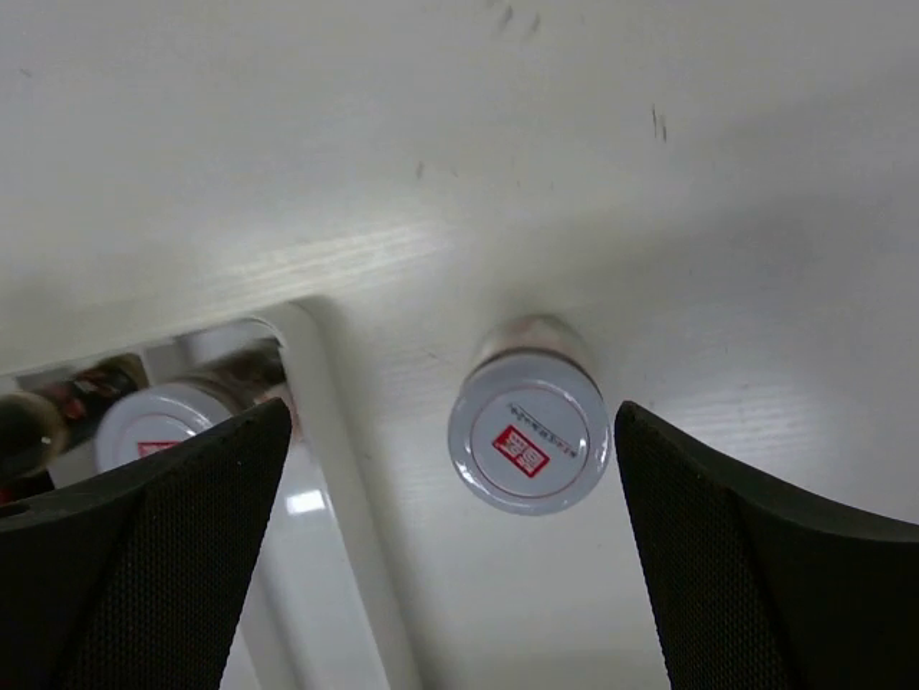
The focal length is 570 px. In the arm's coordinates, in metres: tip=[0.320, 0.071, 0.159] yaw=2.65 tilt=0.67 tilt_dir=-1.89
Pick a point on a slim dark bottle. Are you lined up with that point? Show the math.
Slim dark bottle: at (49, 420)
Where the gripper would land, going straight down: (496, 332)
Offset right in the image ~ -0.200 m
Offset up in the image ~ -0.038 m
Image right, in the arm's axes = (cos(yaw), sin(yaw)) = (cos(2.65), sin(2.65)) = (-0.882, 0.472)
Image up, in the arm's axes = (-sin(yaw), cos(yaw)) = (-0.472, -0.882)
Move = offset right * image right + offset up * image up = -0.200 * (-0.882, 0.472) + (-0.038) * (-0.472, -0.882) = (0.194, -0.061) m
Goal = tip + move = (0.320, 0.071) + (0.194, -0.061) = (0.514, 0.010) m
Distance to move = sqrt(0.194**2 + (-0.061)**2) = 0.203 m
Lined up (within 0.02 m)? 0.203 >= 0.02, so no
